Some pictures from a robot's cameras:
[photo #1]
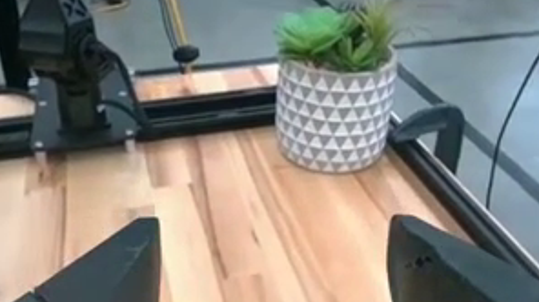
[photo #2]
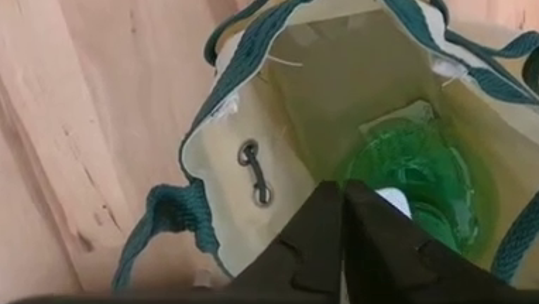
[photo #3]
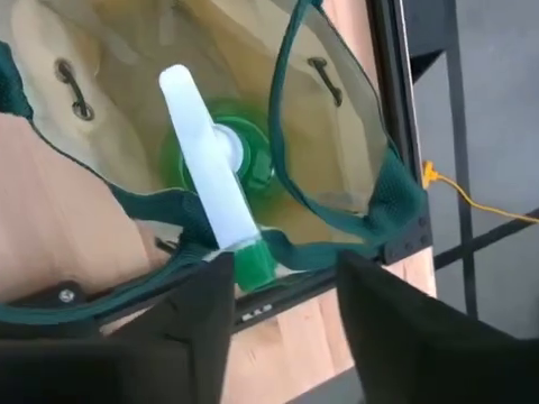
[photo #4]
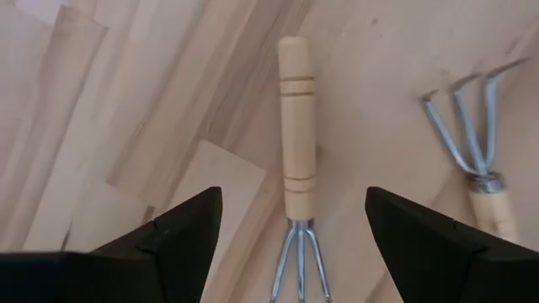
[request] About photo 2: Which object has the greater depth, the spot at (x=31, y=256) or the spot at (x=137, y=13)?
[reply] spot at (x=31, y=256)
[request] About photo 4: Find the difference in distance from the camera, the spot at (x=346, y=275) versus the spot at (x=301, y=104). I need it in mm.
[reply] 34
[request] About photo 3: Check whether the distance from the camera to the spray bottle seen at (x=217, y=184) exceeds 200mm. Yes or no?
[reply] no
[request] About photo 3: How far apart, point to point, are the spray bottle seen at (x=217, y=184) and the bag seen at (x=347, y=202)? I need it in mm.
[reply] 88
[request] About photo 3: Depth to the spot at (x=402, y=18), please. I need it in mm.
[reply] 334
